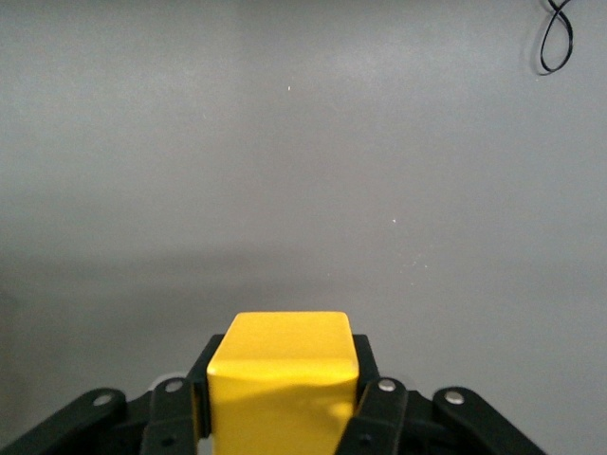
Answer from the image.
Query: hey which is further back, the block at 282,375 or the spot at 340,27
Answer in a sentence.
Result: Between the block at 282,375 and the spot at 340,27, the greater distance from the camera belongs to the spot at 340,27.
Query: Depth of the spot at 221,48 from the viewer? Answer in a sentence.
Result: Measured from the camera, the spot at 221,48 is 18.8 inches away.
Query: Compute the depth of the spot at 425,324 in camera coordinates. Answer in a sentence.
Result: The range from the camera to the spot at 425,324 is 22.4 inches.
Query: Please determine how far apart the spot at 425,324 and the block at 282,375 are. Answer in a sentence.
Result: The real-world distance between the spot at 425,324 and the block at 282,375 is approximately 19.7 inches.
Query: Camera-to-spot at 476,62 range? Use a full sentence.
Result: The distance between the camera and the spot at 476,62 comes out to 18.7 inches.
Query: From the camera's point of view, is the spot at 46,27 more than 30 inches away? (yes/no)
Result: No.
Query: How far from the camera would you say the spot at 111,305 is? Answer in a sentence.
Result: The estimated depth of the spot at 111,305 from the camera is 22.6 inches.
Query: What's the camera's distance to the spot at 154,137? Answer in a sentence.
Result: From the lens, the spot at 154,137 is about 20.0 inches away.
